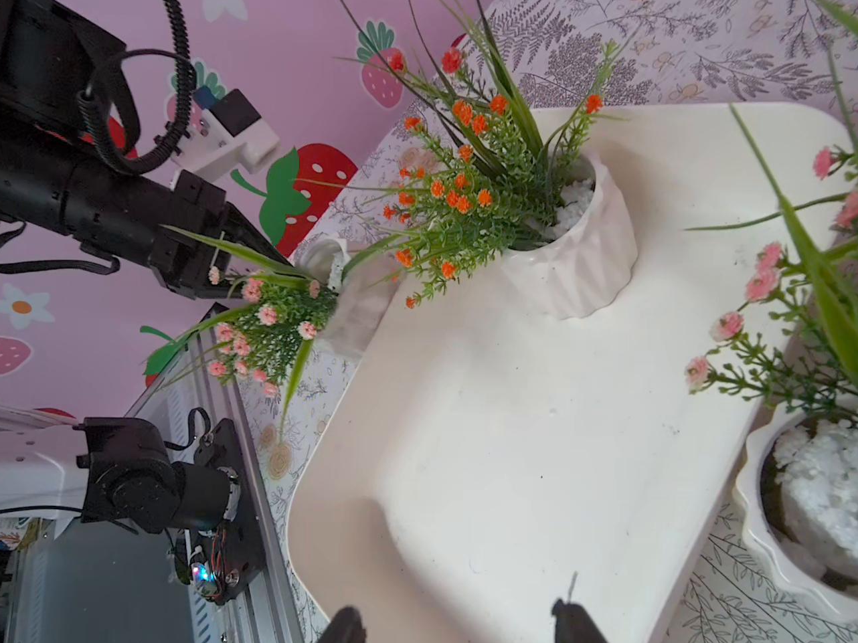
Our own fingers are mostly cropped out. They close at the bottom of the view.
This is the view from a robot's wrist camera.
- the white ribbed pot located at (572, 275) offset left or right of the jaws: 7.6 cm to the right.
